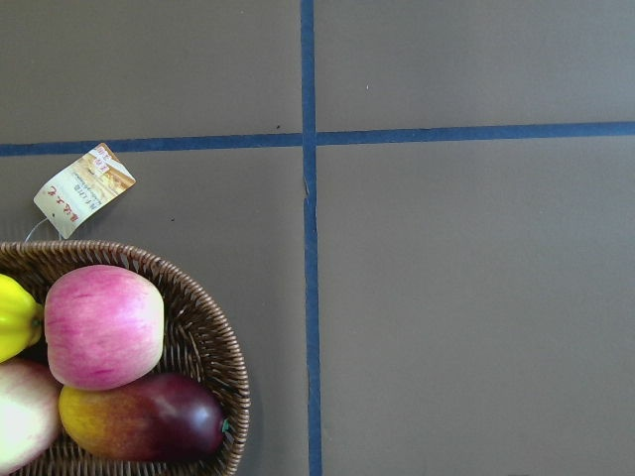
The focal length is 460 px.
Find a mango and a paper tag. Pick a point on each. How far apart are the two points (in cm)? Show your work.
Mango: pixel (139, 416), depth ≈ 30.3 cm
Paper tag: pixel (84, 189), depth ≈ 35.7 cm
Offset in the image plane ≈ 16.8 cm
Depth offset = 35.7 - 30.3 = 5.4 cm
Total distance = √(offset in the image plane² + depth offset²) = √(16.8² + 5.4²) = 17.6 cm
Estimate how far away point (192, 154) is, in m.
0.360
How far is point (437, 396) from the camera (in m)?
0.354
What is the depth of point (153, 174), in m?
0.362
